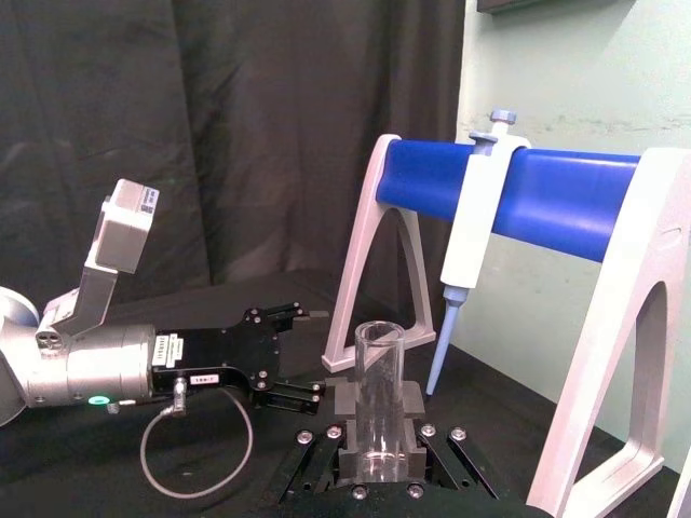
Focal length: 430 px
> Depth reading at point x=418, y=357, in m? Just the number.
0.555
> Give me the range from the camera to point x=127, y=107. Use m. Just the number.
0.607
> Along the viewing direction, how far away is point x=518, y=338, in m? Just the number.
0.842
> Distance of point x=278, y=275 from the lens, in m? Just the number.
0.823
> How far does point x=496, y=236 lie from the point of view of this shot, in m? Just the number.
0.832
> the depth at point x=131, y=268, in m? Just the number.
0.252
> Estimate the true distance between point x=127, y=107 and point x=518, y=338. Use m. Just the number.
0.793
